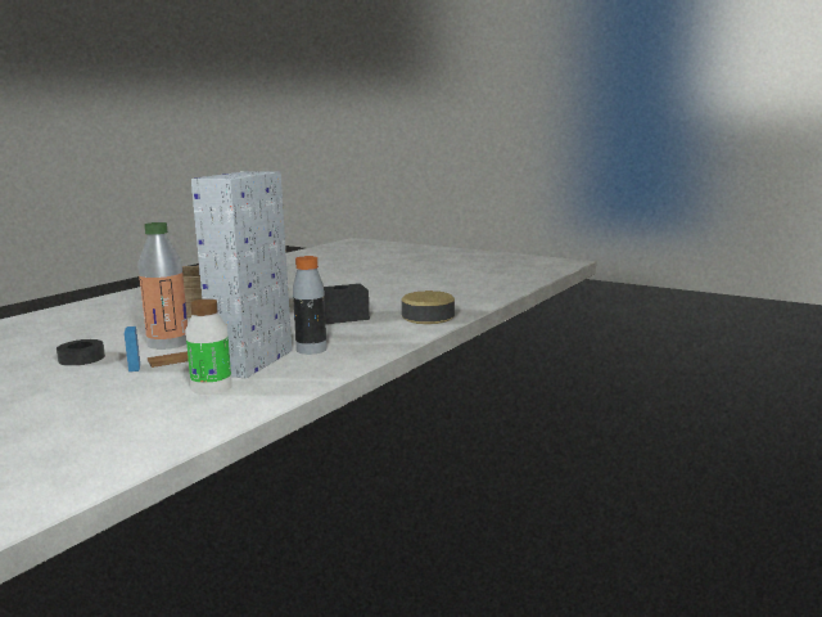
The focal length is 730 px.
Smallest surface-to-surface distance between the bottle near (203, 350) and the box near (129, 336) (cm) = 10
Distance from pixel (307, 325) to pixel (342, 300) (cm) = 16
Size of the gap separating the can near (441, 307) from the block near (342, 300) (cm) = 5
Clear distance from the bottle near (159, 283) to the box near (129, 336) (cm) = 6
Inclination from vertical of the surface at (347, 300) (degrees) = 0
